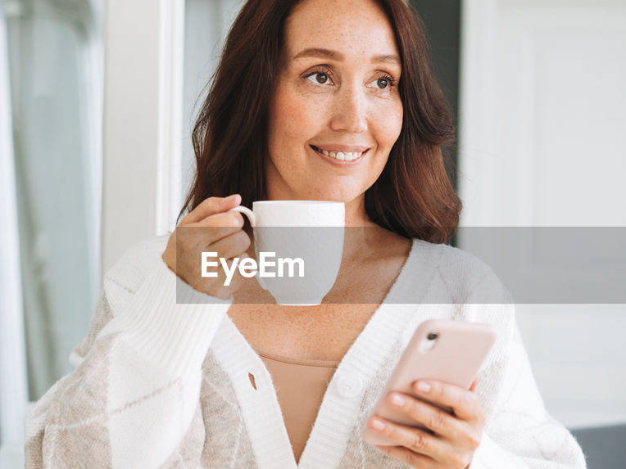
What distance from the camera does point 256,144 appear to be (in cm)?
117

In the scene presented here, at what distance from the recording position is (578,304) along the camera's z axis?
332 cm

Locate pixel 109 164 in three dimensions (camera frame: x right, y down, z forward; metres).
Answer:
(-0.30, -0.10, 1.37)

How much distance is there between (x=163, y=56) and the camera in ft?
4.49

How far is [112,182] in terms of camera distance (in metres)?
1.37

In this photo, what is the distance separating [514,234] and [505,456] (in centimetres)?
247

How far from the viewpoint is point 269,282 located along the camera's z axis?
3.17ft

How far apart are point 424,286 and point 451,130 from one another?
0.25m

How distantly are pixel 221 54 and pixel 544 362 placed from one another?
244 cm

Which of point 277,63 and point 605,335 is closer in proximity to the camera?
point 277,63

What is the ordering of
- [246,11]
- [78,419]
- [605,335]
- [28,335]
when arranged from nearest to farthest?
[78,419], [246,11], [28,335], [605,335]

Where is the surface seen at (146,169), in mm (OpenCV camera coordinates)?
(-245, -95, 1361)

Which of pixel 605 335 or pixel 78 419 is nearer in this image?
pixel 78 419

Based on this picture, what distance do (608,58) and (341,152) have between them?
253 centimetres

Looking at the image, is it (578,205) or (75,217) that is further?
(578,205)

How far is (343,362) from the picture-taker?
3.41ft

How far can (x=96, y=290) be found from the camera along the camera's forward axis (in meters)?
1.62

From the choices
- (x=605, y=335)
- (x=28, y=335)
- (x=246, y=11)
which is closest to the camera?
(x=246, y=11)

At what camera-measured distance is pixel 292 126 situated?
3.53 ft

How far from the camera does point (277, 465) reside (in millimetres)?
1005

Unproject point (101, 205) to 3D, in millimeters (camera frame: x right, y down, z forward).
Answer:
(-316, -44, 1379)

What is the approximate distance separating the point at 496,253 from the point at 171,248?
253 centimetres

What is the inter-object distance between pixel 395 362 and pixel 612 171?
2.48 m
